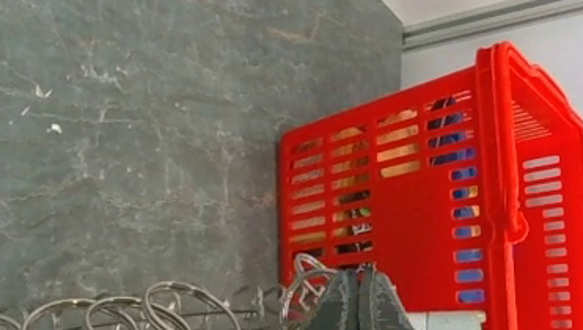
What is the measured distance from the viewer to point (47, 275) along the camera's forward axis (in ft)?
1.466

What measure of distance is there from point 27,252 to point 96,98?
121 mm

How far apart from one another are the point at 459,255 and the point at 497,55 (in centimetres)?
15.8

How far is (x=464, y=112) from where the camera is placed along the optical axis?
21.15 inches

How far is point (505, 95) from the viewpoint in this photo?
1.661 feet

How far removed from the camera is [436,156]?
54.4 cm

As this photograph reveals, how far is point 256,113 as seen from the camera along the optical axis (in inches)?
25.74

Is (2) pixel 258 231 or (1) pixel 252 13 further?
(1) pixel 252 13

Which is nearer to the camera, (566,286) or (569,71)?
(566,286)

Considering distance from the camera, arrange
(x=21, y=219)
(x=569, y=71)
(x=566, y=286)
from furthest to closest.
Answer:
(x=569, y=71), (x=566, y=286), (x=21, y=219)

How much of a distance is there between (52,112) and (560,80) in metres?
0.642

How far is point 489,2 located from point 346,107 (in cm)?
28.9

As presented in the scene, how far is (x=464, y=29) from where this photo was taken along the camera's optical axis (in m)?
0.951

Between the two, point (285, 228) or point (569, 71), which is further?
point (569, 71)

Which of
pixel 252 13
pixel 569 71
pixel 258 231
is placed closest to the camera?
pixel 258 231

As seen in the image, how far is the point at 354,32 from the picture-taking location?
0.836 metres

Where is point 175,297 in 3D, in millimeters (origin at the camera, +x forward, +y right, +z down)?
(524, -87, 102)

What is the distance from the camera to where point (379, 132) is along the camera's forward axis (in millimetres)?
588

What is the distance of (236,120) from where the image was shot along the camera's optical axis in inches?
24.63

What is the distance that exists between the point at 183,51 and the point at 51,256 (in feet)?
0.692

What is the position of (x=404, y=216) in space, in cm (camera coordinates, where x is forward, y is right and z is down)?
(55.4, 9.5, 4.2)

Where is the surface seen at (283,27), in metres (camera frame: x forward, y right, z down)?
(0.709, -0.005, -0.140)

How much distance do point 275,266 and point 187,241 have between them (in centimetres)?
11.7
